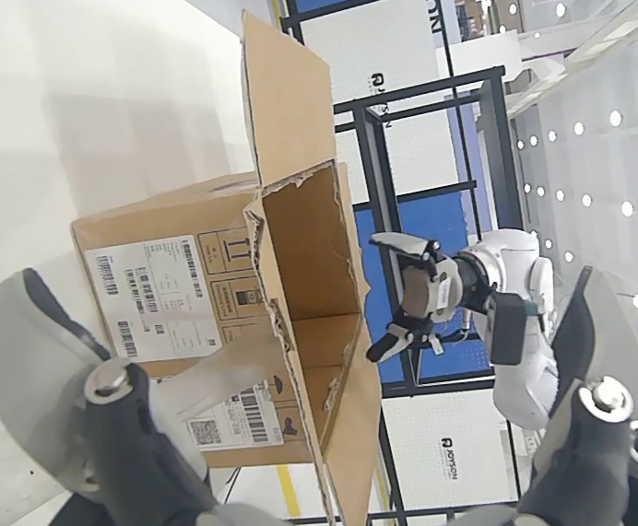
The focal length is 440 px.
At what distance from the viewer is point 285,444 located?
38.1 cm

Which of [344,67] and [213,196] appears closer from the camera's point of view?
[213,196]

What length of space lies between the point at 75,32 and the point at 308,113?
216mm

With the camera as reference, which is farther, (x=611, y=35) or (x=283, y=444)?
(x=611, y=35)

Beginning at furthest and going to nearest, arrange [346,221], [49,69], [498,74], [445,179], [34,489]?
[445,179] → [498,74] → [346,221] → [49,69] → [34,489]

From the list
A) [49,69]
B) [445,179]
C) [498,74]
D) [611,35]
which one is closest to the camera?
[49,69]

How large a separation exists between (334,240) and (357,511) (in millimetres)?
341

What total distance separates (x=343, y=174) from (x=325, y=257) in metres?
0.13

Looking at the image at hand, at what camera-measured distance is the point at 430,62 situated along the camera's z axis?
300.2cm

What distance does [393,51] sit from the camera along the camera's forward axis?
3044 millimetres

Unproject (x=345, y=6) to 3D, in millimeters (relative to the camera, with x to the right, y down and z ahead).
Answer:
(180, -1819, 3061)

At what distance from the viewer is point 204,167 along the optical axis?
0.58 m

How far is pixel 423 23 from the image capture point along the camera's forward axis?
9.718ft

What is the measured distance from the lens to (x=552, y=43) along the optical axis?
171.83 inches

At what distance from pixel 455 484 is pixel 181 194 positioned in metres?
3.78

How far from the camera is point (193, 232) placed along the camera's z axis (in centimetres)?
34.0

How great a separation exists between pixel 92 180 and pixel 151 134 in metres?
0.11

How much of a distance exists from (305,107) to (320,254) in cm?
24.3

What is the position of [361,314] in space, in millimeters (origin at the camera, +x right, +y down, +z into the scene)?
(63, 76, 654)

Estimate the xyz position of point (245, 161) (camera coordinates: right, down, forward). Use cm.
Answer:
(-11.5, -15.9, 70.7)

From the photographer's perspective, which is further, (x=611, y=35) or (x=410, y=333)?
(x=611, y=35)

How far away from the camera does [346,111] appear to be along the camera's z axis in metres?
1.09

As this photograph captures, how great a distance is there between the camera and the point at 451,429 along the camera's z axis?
338.2 centimetres
